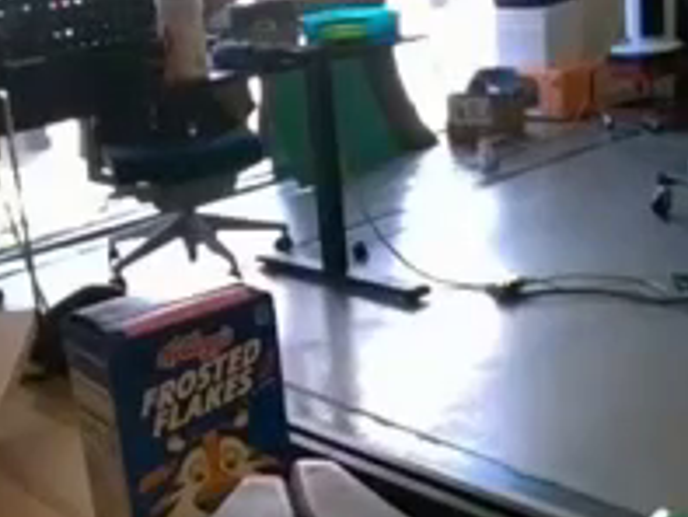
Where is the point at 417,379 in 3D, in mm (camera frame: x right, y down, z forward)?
(170, 303, 2873)

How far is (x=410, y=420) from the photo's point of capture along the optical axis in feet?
8.622

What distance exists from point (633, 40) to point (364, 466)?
499.4cm

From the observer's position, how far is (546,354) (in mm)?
2955

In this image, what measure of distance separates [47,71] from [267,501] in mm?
2526

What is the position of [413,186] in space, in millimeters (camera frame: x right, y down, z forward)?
(249, -273, 4520)

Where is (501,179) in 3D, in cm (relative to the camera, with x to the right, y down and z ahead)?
(59.4, -30.3, 462.8)

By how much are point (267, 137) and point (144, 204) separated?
1.969 ft

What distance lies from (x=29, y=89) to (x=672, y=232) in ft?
7.268

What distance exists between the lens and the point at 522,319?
3.188 m

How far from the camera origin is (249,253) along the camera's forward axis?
3.942 metres

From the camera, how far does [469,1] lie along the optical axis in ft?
17.679

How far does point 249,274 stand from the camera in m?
3.804

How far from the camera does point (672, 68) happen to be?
4.979 m

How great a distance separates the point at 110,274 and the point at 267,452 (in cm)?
338.7

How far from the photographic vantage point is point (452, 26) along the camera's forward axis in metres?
5.250

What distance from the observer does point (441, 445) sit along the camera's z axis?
2497 mm
